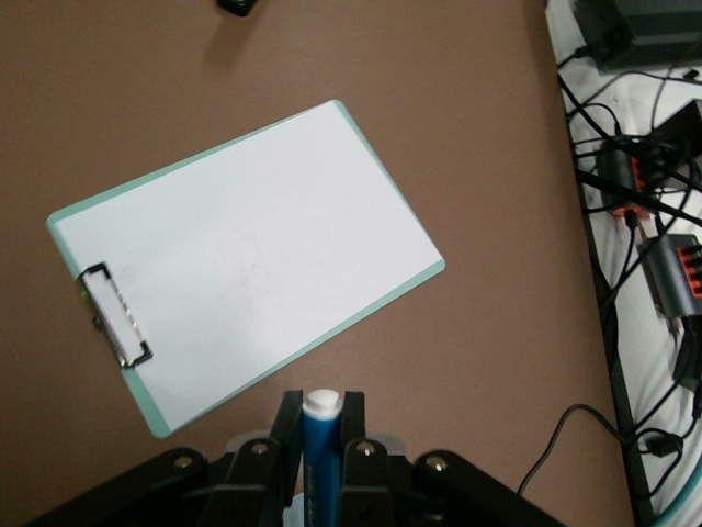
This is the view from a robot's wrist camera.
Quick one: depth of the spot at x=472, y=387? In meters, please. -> 0.409 m.
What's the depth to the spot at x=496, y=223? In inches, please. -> 18.4 in.
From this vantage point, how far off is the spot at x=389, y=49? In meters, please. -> 0.505 m.
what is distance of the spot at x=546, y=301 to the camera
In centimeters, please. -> 45.1 cm.
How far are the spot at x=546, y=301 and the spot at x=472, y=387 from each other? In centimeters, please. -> 12.8 cm.
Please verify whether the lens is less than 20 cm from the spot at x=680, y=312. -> No.
